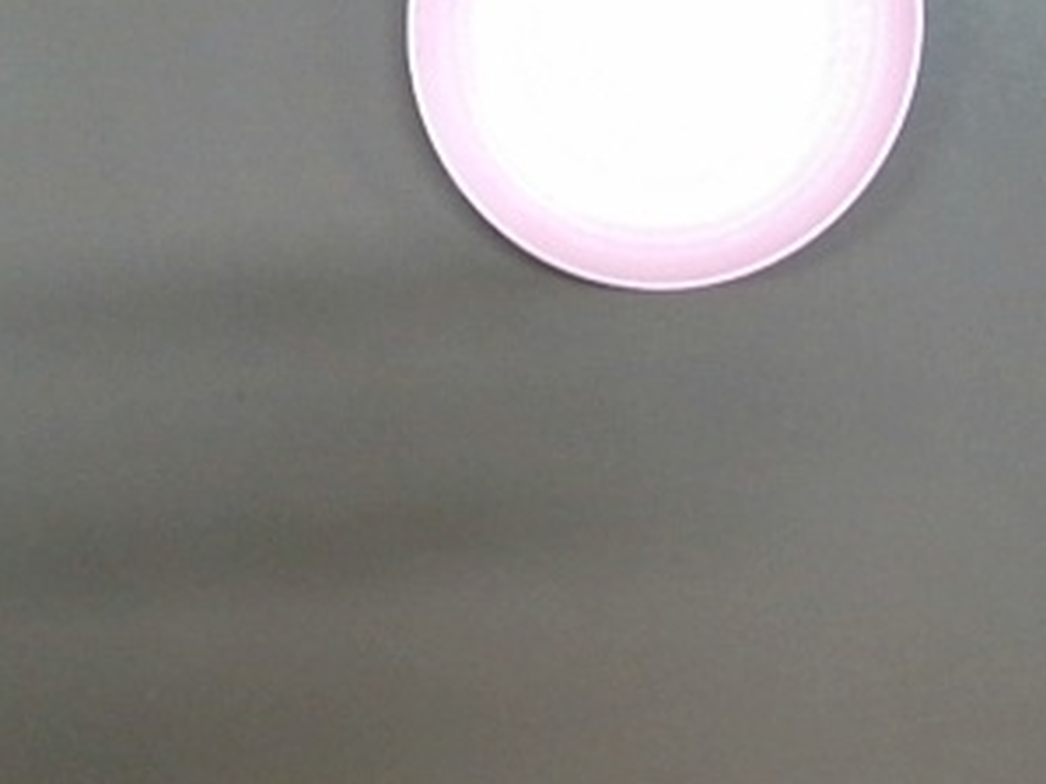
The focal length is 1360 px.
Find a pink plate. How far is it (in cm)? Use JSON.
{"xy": [669, 22], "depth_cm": 53.0}
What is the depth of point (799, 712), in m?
0.609
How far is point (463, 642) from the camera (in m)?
0.607
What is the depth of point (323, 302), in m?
0.571
